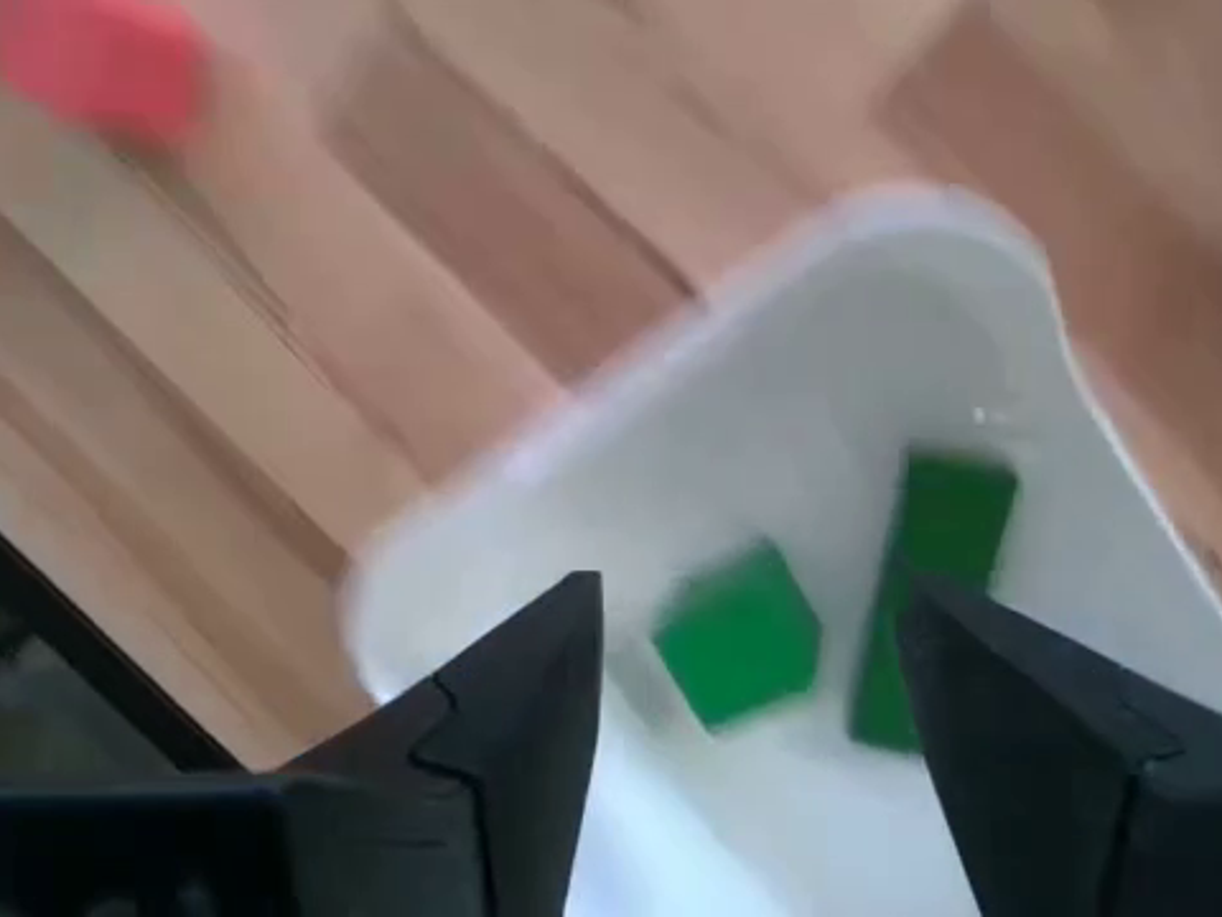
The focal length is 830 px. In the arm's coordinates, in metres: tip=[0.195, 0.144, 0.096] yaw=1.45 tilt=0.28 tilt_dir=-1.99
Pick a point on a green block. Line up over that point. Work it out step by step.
Green block: at (734, 638)
Going straight down, the gripper lands at: (836, 420)
Error right in the image: about -0.019 m
Error up in the image: about -0.050 m
Image right, in the arm's axes = (cos(yaw), sin(yaw)) = (cos(1.45), sin(1.45)) = (0.121, 0.993)
Image up, in the arm's axes = (-sin(yaw), cos(yaw)) = (-0.993, 0.121)
Move = error right * image right + error up * image up = -0.019 * (0.121, 0.993) + (-0.050) * (-0.993, 0.121) = (0.047, -0.025) m
New position = tip + move = (0.195, 0.144) + (0.047, -0.025) = (0.242, 0.119) m
Distance to move = sqrt(0.047^2 + (-0.025)^2) = 0.053 m
Already lined up (within 0.02 m)? 0.053 >= 0.02, so no
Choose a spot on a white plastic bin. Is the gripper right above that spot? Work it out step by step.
White plastic bin: at (877, 342)
Going straight down, the gripper lands at: (836, 420)
Error right in the image: about 0.009 m
Error up in the image: about 0.020 m
Image right, in the arm's axes = (cos(yaw), sin(yaw)) = (cos(1.45), sin(1.45)) = (0.121, 0.993)
Image up, in the arm's axes = (-sin(yaw), cos(yaw)) = (-0.993, 0.121)
Move = error right * image right + error up * image up = 0.009 * (0.121, 0.993) + 0.020 * (-0.993, 0.121) = (-0.019, 0.011) m
New position = tip + move = (0.195, 0.144) + (-0.019, 0.011) = (0.176, 0.155) m
Distance to move = sqrt((-0.019)^2 + 0.011^2) = 0.022 m
Lined up (within 0.02 m)? 0.022 >= 0.02, so no
